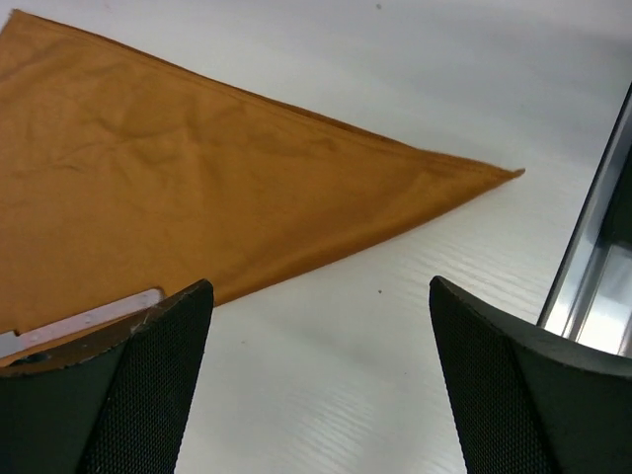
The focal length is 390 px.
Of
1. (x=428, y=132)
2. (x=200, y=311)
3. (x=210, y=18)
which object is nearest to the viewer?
(x=200, y=311)

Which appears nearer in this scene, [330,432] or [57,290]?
[330,432]

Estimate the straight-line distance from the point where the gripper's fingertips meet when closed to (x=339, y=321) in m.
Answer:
0.11

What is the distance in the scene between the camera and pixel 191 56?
323 millimetres

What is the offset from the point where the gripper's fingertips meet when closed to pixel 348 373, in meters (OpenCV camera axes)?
(0.018, 0.065, 0.094)

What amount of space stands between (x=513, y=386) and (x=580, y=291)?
18.3 cm

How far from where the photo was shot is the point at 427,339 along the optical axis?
0.785 ft

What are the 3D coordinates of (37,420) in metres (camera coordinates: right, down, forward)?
(-0.044, 0.028, 0.060)

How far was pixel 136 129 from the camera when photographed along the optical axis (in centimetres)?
31.4

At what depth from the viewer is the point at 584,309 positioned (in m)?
0.23

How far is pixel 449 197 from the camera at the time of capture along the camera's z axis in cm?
25.3

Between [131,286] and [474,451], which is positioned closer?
[474,451]

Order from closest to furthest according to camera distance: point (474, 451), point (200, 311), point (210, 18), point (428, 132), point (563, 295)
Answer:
point (474, 451)
point (200, 311)
point (563, 295)
point (428, 132)
point (210, 18)

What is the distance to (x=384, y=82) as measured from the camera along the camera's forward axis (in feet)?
0.93

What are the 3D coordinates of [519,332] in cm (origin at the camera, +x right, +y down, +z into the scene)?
(5.0, 2.3, 9.7)

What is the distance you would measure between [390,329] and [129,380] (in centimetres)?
18.1

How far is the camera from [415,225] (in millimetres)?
255

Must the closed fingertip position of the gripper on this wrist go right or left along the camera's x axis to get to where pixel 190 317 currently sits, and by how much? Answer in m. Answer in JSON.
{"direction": "left", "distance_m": 0.041}

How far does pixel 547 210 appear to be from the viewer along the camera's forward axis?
243mm

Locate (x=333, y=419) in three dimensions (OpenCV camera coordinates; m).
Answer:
(0.007, 0.110, 0.238)

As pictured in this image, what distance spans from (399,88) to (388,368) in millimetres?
194

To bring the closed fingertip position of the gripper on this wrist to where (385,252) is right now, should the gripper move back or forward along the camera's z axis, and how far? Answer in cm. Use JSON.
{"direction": "forward", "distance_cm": 10.7}

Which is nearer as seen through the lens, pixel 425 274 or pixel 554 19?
pixel 425 274

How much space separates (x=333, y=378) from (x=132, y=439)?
16.8 centimetres

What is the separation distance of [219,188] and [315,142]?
78mm

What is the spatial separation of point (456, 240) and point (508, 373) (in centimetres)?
17.2

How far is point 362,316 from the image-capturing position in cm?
24.9
